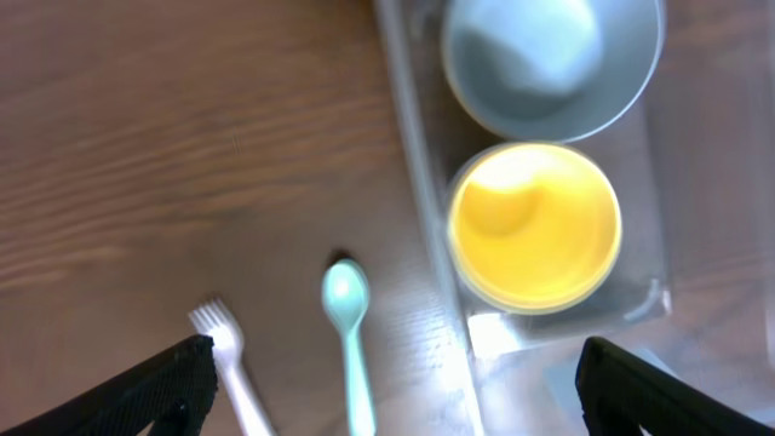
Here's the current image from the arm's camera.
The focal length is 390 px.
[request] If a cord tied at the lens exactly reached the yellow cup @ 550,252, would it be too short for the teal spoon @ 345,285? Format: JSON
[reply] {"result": "yes"}
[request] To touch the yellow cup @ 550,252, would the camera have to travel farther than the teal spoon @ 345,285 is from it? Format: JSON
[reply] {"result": "no"}
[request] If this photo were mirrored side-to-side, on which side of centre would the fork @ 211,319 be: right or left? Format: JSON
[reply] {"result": "right"}
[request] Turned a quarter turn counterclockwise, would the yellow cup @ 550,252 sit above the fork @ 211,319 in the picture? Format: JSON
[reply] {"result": "yes"}
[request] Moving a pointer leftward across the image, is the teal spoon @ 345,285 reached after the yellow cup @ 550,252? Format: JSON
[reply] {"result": "yes"}
